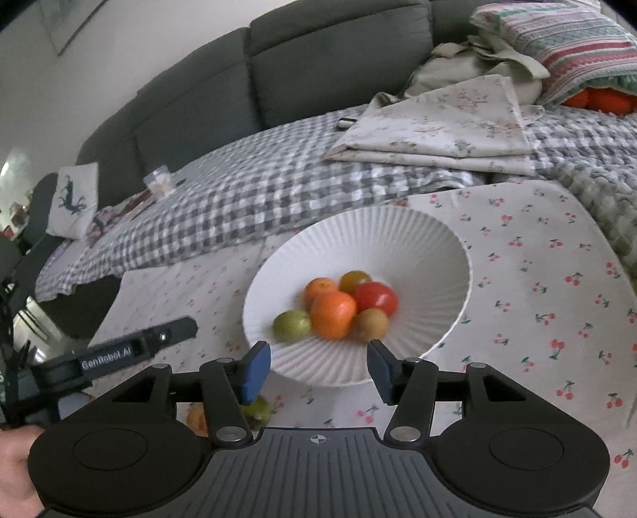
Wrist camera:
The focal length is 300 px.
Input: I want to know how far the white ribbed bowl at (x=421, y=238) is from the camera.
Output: 28.5 centimetres, roughly.
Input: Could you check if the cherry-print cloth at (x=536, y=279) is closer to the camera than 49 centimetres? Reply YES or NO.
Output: YES
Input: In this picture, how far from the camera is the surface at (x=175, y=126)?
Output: About 92.3 centimetres from the camera.
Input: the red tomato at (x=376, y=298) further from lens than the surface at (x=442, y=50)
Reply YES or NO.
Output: NO
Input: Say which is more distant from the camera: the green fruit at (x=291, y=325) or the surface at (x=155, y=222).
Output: The surface at (x=155, y=222) is the farther one.
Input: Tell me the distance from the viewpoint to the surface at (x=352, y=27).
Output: It's 62.0 centimetres away.
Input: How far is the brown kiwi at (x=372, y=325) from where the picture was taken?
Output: I'd say 22.4 centimetres.
